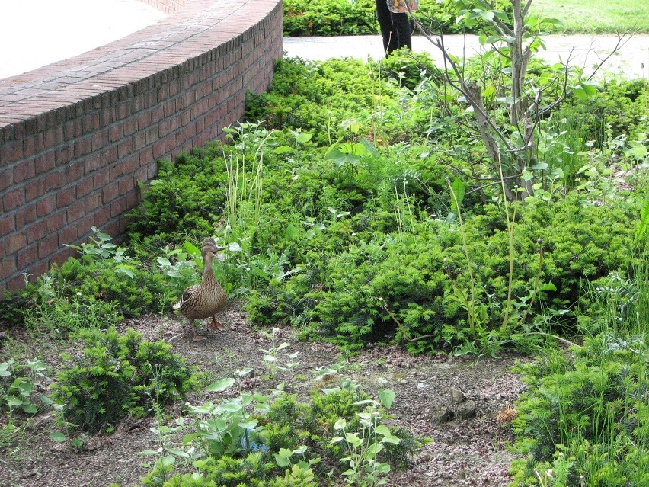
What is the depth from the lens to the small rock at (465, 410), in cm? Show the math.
Edges: (455, 410), (475, 410)
Actual size across the line of sight ≈ 8.4 cm
Apparent size = 475 - 455 = 20 px
Focal length ≈ 1610 px
Depth = focal length * actual size / apparent size = 1610 * 8.4 / 20 = 676.2 cm
